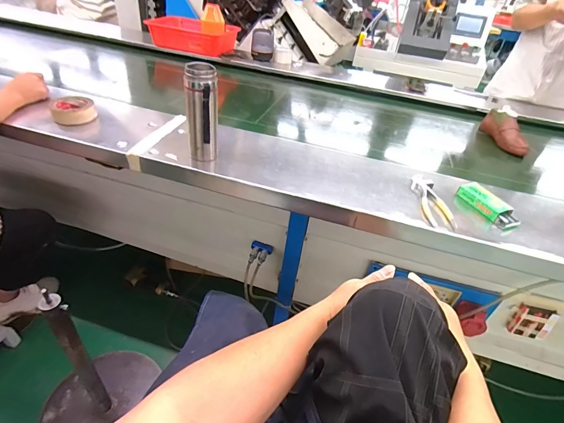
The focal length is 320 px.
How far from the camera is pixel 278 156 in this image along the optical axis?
81.2cm

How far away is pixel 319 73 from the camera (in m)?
1.84

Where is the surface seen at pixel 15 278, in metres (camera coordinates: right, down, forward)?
(-0.835, 0.211, 1.009)

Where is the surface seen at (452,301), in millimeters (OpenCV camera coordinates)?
(482, 256, 913)

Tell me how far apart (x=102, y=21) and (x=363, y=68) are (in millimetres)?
1813

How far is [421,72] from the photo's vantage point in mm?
2144

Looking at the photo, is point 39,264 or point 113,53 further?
point 113,53

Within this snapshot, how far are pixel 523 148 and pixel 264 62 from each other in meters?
1.11

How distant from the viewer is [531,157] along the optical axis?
159.3 cm

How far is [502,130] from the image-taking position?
1113mm

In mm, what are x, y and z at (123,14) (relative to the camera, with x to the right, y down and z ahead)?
(-973, -1204, 1973)

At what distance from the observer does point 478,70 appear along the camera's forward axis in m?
2.08

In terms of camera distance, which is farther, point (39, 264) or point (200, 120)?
point (39, 264)

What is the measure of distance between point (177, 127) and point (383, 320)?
0.72 metres

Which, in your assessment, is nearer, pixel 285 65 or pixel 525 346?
pixel 525 346

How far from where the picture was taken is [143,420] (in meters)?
0.27

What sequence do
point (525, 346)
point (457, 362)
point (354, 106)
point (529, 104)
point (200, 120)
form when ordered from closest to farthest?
point (457, 362), point (200, 120), point (525, 346), point (529, 104), point (354, 106)

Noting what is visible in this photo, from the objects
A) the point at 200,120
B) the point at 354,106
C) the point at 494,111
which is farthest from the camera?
the point at 354,106

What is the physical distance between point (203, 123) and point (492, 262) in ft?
2.57

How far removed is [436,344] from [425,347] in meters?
0.01

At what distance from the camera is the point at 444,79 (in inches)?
83.52

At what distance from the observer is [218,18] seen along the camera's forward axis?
1.44 m

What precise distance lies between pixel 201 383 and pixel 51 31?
6.283ft
